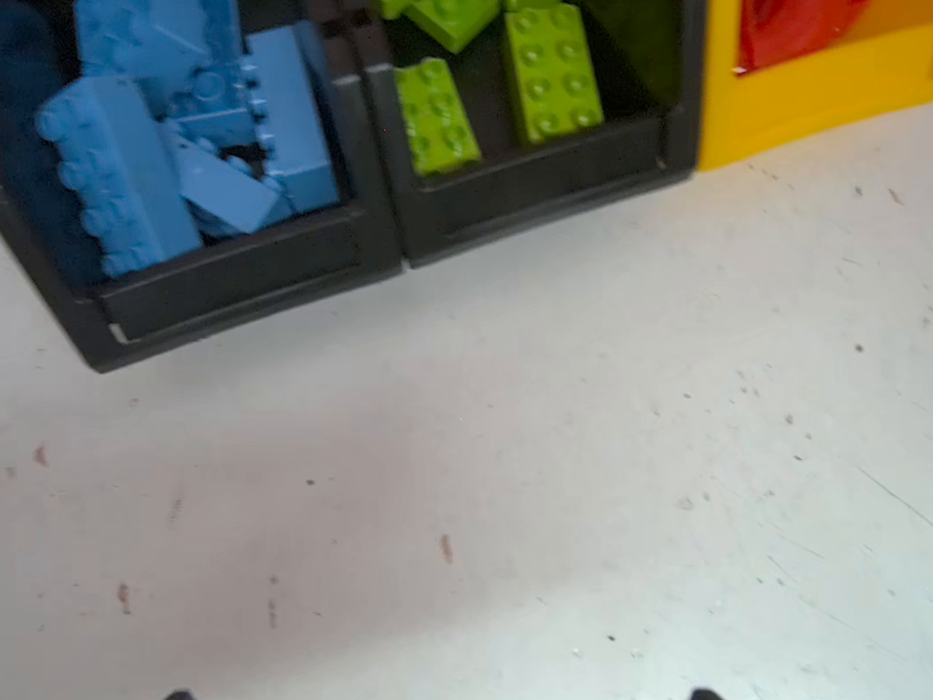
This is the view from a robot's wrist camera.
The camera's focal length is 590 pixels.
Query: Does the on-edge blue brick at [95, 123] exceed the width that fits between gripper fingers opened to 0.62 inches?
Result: yep
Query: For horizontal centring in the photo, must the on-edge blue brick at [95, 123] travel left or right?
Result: right
